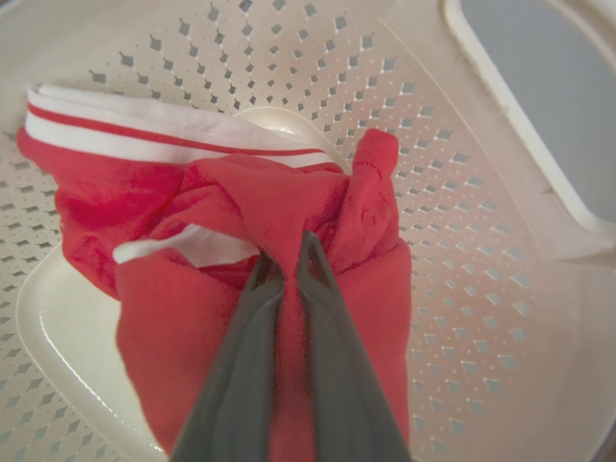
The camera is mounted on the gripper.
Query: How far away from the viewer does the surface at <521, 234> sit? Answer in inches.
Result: 5.9 in.
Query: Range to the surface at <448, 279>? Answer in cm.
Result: Somewhere near 20.7 cm.
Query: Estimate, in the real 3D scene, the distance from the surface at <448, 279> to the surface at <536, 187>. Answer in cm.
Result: roughly 9.1 cm
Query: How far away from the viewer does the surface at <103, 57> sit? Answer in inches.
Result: Roughly 4.4 in.
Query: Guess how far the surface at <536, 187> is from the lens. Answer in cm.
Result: I'd estimate 13.0 cm.
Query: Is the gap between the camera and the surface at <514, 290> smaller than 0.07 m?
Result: Nope
